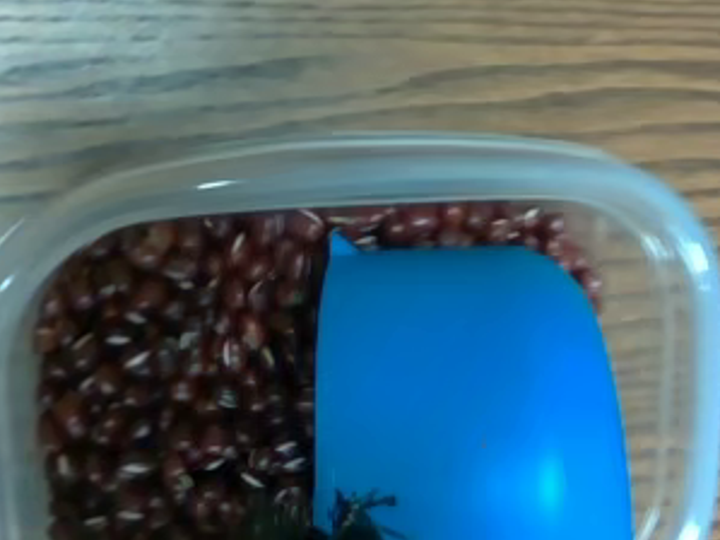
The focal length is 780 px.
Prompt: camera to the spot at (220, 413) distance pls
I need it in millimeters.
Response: Approximately 165 mm.

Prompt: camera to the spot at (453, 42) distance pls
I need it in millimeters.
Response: Approximately 221 mm.

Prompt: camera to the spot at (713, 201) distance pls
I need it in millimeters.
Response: Approximately 259 mm.

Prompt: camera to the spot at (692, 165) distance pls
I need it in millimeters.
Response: Approximately 254 mm.

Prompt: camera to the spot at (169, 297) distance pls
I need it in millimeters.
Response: Approximately 161 mm.

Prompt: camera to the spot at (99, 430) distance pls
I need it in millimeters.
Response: Approximately 162 mm.

